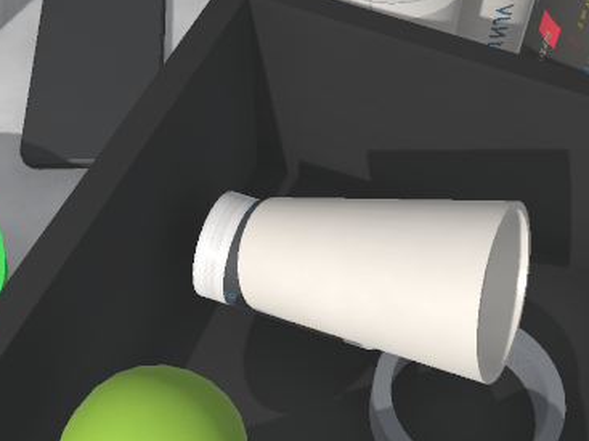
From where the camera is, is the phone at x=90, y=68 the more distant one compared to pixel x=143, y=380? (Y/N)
Y

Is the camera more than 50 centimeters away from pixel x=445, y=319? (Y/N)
N

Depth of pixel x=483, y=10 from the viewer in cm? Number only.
47.3

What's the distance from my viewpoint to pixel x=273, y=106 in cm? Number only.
44.3

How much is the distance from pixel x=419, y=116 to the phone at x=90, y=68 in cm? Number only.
22.4

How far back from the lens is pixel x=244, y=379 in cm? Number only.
39.8

